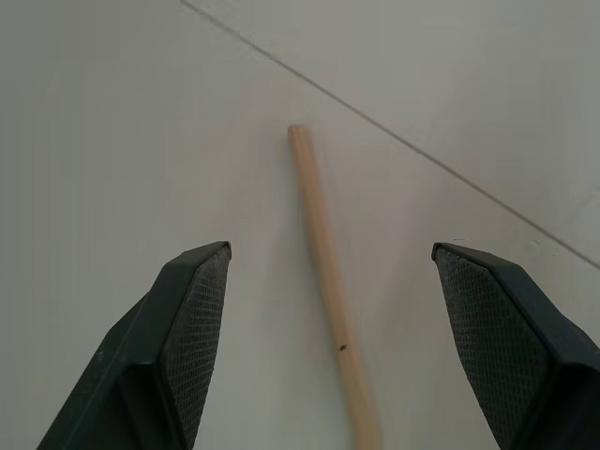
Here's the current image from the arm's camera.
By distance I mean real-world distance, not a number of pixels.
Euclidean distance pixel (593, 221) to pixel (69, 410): 0.196 meters.
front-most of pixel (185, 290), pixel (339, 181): Pixel (185, 290).
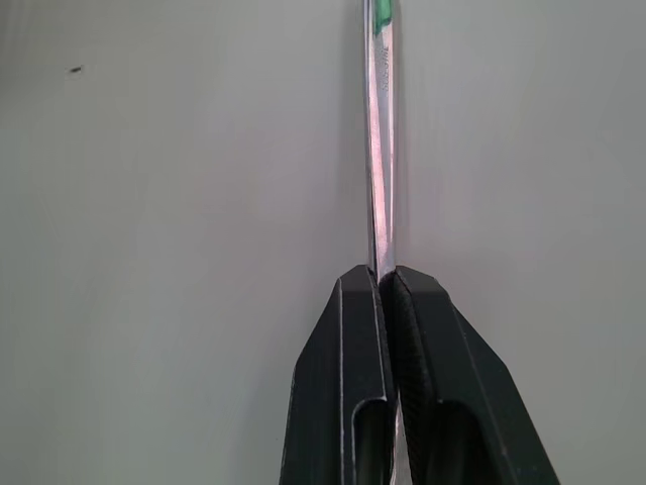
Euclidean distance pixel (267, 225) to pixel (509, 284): 0.065 meters.
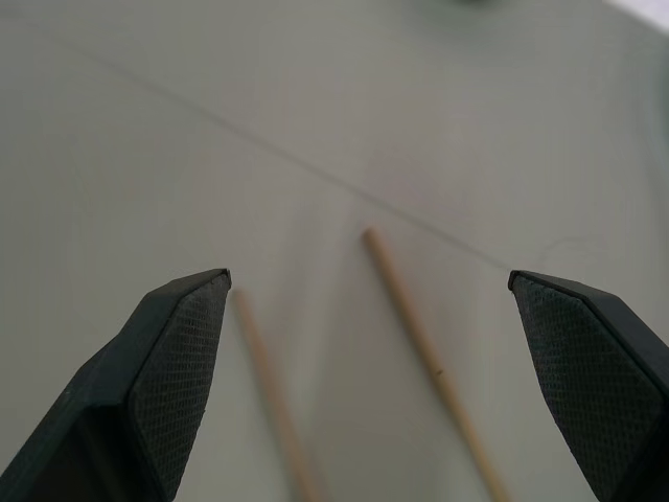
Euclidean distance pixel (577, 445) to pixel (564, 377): 0.012 meters.
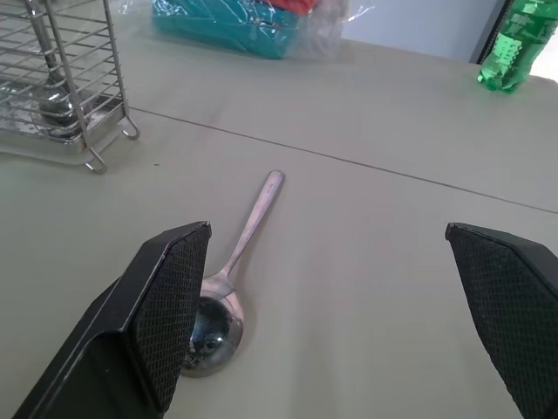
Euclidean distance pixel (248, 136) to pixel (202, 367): 0.210 meters.
